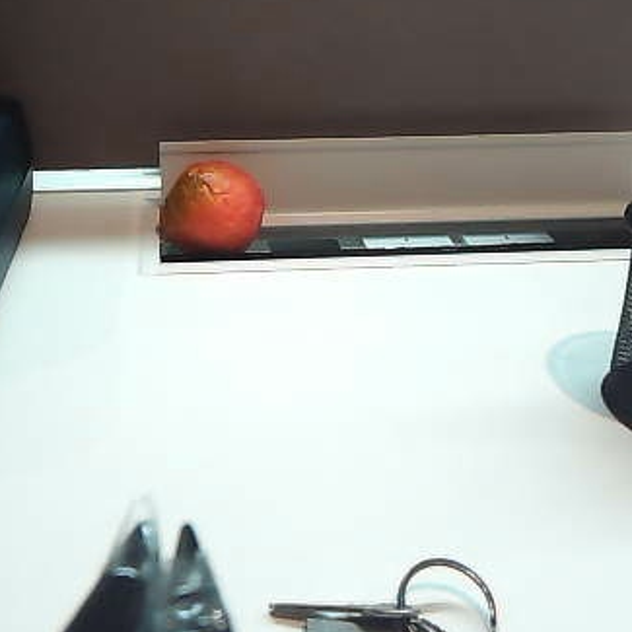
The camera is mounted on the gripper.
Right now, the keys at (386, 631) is 24.5 centimeters from the gripper tips.
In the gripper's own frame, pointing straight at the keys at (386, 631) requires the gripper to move down.
